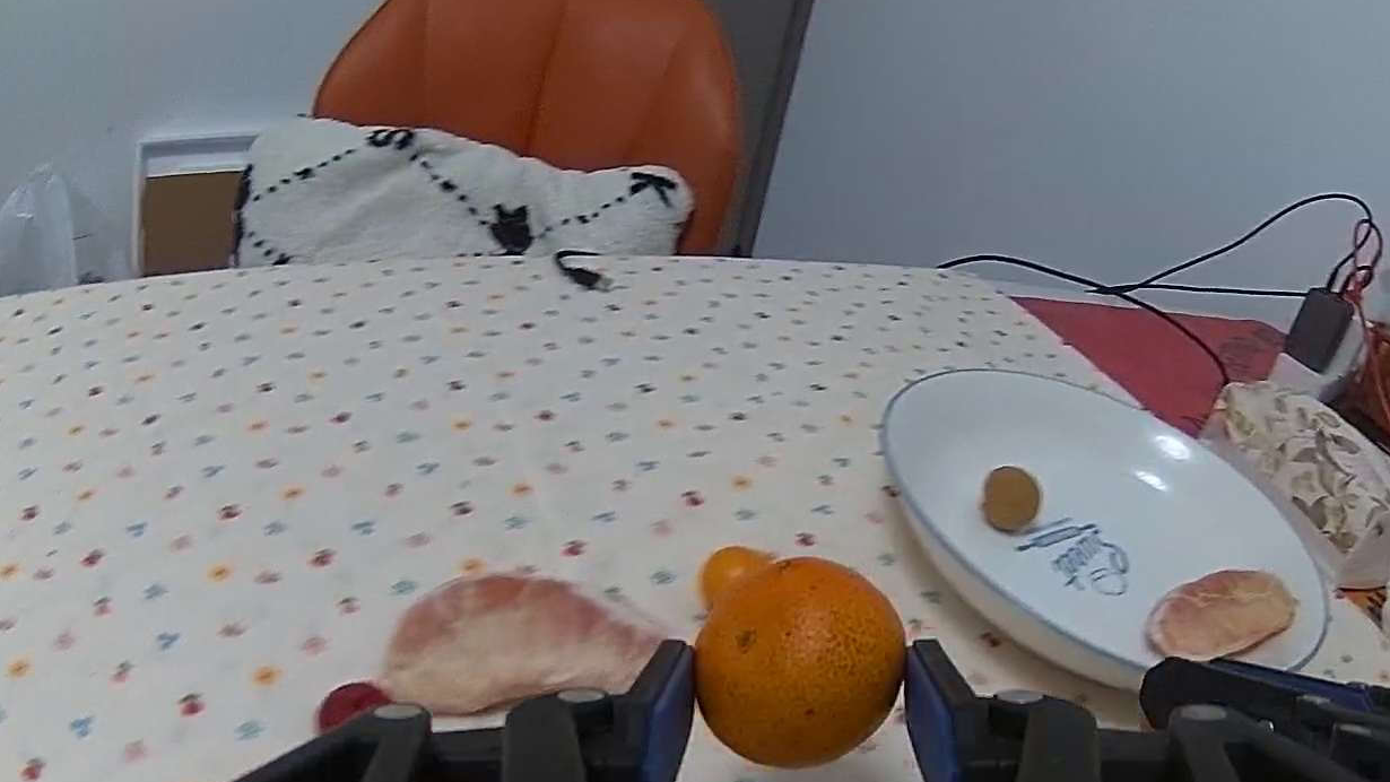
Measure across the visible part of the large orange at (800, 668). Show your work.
True span ≈ 3.8 cm
Edges: (800, 558), (800, 766)
Apparent span = 766 − 558 = 208 px
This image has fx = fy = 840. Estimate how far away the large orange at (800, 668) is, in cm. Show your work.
Distance from the camera = focal length × true span / apparent span = 840 × 3.8 / 208 = 15.3 cm
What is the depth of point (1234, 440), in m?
0.468
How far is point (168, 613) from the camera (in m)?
0.208
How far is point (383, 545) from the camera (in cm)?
26.4
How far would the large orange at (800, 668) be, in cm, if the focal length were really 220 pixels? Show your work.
Distance from the camera = focal length × true span / apparent span = 220 × 3.8 / 208 = 4.0 cm
